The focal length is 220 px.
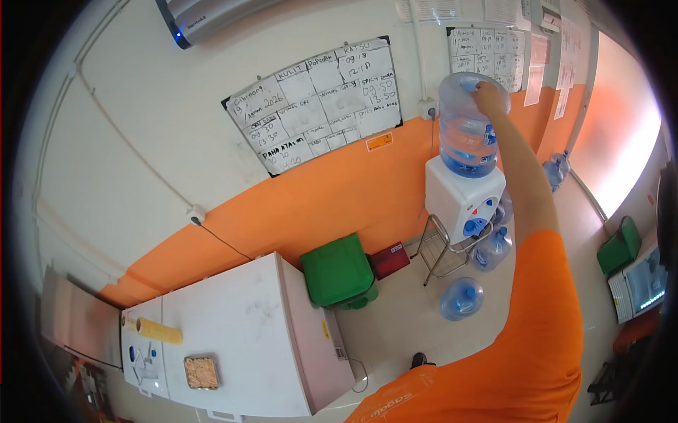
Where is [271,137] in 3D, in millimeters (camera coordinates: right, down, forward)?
(-258, -280, 720)

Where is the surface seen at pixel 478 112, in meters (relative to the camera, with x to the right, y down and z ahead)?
(0.445, -0.336, 0.551)

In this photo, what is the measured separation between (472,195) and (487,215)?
276mm

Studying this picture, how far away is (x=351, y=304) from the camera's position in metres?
1.498

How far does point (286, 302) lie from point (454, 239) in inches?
35.12

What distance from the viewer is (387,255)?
1.664 meters

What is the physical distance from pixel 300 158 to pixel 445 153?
23.37 inches

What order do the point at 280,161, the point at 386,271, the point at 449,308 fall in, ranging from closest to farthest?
the point at 280,161 < the point at 449,308 < the point at 386,271

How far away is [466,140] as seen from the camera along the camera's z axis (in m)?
0.623

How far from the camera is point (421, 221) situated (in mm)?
1518

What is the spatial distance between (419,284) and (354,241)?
657 millimetres

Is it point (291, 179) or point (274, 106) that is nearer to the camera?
point (274, 106)

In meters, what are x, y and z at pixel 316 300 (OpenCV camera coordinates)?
(-0.158, 0.525, 1.248)

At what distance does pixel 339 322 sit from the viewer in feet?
5.028

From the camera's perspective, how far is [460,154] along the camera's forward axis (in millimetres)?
726

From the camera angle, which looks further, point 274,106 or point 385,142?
point 385,142

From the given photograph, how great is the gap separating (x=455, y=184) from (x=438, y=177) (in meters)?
0.097

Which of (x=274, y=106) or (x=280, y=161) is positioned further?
(x=280, y=161)

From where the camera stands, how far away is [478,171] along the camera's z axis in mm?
709

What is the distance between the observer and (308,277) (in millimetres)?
1304

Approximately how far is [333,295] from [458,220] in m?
0.807

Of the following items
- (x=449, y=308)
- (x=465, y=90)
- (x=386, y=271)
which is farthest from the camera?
(x=386, y=271)

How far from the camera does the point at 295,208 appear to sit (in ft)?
3.420
